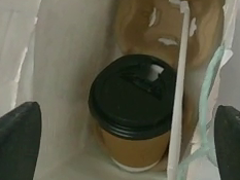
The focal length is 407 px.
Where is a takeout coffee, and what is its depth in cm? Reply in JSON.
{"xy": [134, 99], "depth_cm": 36.7}
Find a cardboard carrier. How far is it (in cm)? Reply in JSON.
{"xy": [167, 1], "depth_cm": 45.9}
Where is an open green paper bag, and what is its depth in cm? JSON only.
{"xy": [3, 52], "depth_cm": 26.1}
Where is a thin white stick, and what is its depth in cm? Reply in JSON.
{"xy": [179, 64], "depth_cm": 38.5}
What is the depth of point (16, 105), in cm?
28.4
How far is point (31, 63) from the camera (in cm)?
28.8
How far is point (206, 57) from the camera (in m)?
0.421
